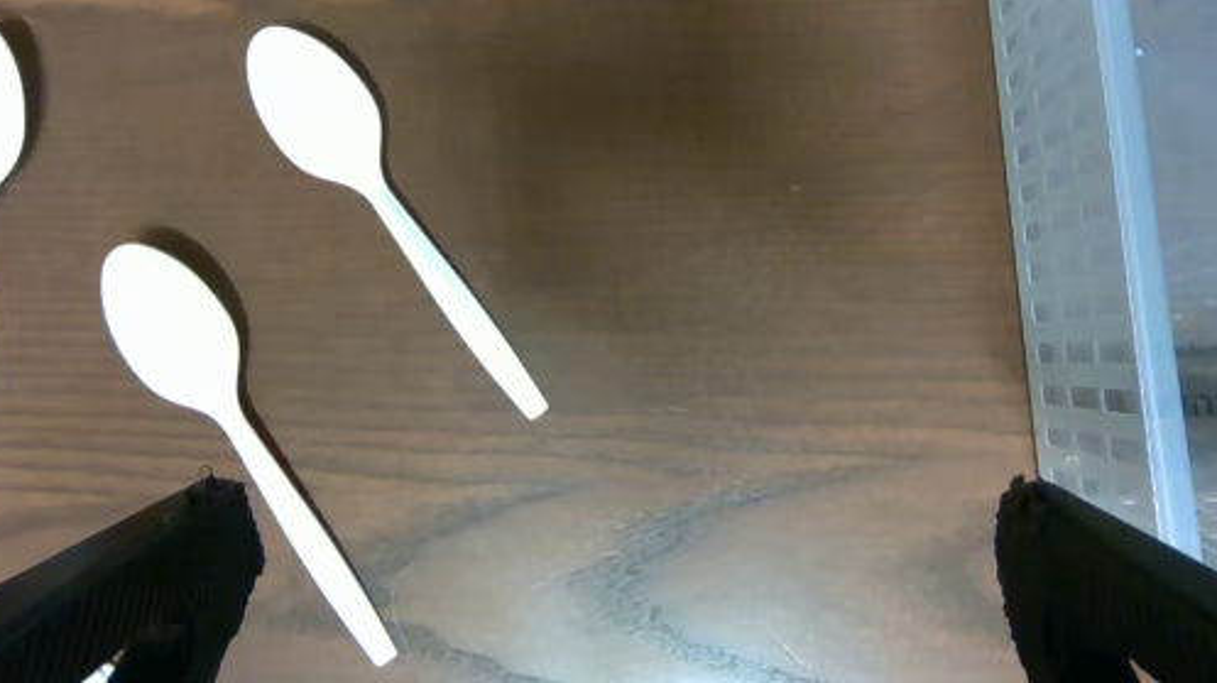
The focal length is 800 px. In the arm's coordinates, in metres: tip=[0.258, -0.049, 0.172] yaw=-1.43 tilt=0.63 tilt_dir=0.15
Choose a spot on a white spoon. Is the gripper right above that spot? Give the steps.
White spoon: pixel (312, 99)
Going straight down, the gripper lands at: (619, 431)
Offset right in the picture ≈ -0.114 m
Offset up in the picture ≈ 0.119 m
Picture right, in the arm's axes = (cos(yaw), sin(yaw)) = (cos(-1.43), sin(-1.43)) = (0.140, -0.990)
Picture up, in the arm's axes = (-sin(yaw), cos(yaw)) = (0.990, 0.140)
Move = offset right × picture right + offset up × picture up = -0.114 × (0.140, -0.990) + 0.119 × (0.990, 0.140) = (0.102, 0.130) m
New position = tip + move = (0.258, -0.049) + (0.102, 0.130) = (0.360, 0.081) m
Distance to move = √(0.102² + 0.130²) = 0.165 m
Lined up (within 0.02 m)? 0.165 ≥ 0.02, so no
